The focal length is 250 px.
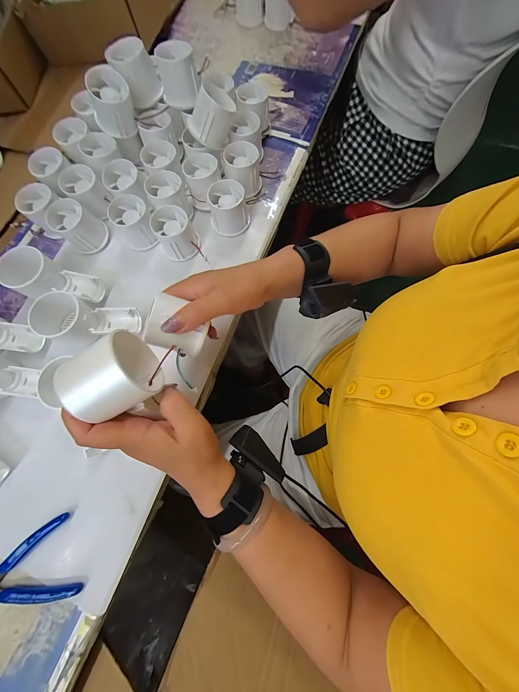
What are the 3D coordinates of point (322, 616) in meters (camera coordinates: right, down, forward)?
(0.056, 0.237, 0.216)

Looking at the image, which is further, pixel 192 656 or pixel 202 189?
pixel 202 189

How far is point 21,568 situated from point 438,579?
40.9cm

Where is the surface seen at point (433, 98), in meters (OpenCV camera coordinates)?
(0.341, -0.486, 0.483)

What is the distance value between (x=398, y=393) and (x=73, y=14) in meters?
0.740

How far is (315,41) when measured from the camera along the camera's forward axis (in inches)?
18.40

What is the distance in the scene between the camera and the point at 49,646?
0.255m

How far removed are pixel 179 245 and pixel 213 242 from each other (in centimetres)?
5.9

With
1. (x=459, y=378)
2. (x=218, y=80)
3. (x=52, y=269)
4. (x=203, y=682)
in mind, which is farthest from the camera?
(x=218, y=80)

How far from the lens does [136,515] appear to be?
287 mm

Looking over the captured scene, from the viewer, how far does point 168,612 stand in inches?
22.86

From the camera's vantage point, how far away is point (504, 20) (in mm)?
387

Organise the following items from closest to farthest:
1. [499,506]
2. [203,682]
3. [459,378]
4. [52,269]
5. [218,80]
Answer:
[499,506] < [459,378] < [203,682] < [52,269] < [218,80]

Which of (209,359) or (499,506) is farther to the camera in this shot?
(209,359)

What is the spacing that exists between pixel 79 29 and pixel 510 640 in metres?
0.858

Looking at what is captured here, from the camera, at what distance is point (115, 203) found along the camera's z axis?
339 mm

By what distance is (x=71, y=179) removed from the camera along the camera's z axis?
355 millimetres

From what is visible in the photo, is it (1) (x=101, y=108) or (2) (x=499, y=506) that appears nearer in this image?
(2) (x=499, y=506)

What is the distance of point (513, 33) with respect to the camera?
1.339 feet

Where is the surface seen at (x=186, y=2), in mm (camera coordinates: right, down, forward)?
(-157, -742, 531)

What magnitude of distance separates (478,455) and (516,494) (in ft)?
0.073

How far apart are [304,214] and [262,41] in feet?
1.231

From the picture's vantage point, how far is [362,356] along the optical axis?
24.0cm
